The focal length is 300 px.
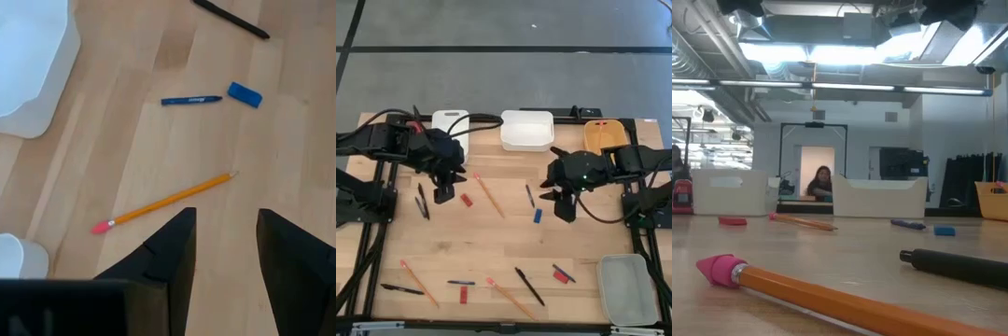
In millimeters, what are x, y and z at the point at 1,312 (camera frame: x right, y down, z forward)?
(-19, 17, 37)

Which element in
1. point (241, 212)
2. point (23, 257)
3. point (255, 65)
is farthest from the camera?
point (255, 65)

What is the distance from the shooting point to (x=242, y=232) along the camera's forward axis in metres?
0.378

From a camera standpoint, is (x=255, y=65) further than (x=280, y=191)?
Yes

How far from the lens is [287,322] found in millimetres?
75

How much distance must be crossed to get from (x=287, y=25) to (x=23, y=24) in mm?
407

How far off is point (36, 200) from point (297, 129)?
0.364m

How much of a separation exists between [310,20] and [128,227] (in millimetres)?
433

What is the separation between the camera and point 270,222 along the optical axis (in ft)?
0.292

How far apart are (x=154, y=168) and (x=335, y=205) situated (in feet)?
0.815

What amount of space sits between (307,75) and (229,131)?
15.7 centimetres

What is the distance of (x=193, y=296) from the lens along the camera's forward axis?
14.16 inches

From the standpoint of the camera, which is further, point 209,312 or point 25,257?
point 209,312

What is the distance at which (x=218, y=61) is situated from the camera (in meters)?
0.455

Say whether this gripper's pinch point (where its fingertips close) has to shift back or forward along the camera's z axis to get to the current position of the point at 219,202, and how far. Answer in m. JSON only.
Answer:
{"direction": "forward", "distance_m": 0.284}

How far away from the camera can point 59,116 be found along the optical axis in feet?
1.429

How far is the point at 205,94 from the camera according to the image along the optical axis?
1.439 ft

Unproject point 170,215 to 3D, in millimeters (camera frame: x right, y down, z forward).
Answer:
(4, 61, 390)

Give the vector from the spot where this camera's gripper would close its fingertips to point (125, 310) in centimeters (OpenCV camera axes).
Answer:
(-2.7, -0.3, -7.1)

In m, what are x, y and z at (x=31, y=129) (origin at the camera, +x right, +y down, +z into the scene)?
(-0.171, -0.049, 0.402)

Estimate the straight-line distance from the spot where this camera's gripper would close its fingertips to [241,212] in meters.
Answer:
0.291

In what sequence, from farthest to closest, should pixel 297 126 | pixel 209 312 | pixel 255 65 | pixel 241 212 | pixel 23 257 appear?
pixel 255 65 > pixel 297 126 > pixel 241 212 > pixel 209 312 > pixel 23 257

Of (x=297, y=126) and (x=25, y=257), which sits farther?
(x=297, y=126)

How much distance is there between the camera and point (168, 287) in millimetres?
60

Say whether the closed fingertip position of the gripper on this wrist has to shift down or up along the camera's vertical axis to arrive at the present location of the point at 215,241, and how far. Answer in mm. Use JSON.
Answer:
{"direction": "down", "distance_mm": 73}

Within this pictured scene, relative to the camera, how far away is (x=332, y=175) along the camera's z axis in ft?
1.296

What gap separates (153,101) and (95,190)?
149mm
